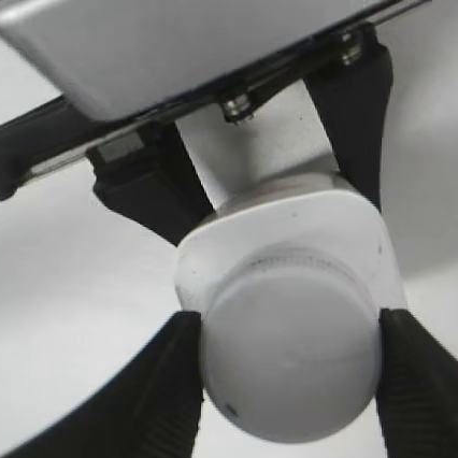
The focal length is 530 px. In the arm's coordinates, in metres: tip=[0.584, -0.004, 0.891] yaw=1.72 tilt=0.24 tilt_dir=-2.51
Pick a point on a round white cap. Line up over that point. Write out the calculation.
Round white cap: at (289, 348)
Spot straight below the gripper: (291, 349)
Gap right in the picture ≈ 0.001 m
Gap up in the picture ≈ 0.007 m
Picture right, in the arm's axes = (cos(yaw), sin(yaw)) = (cos(1.72), sin(1.72)) = (-0.149, 0.989)
Picture up, in the arm's axes = (-sin(yaw), cos(yaw)) = (-0.989, -0.149)
Move = gap right × picture right + gap up × picture up = 0.001 × (-0.149, 0.989) + 0.007 × (-0.989, -0.149) = (-0.007, 0.000) m
Goal = tip + move = (0.584, -0.004) + (-0.007, 0.000) = (0.577, -0.004) m
Length of the move = √((-0.007)² + 0.000²) = 0.007 m
Already lined up (within 0.02 m)? 0.007 < 0.02, so yes
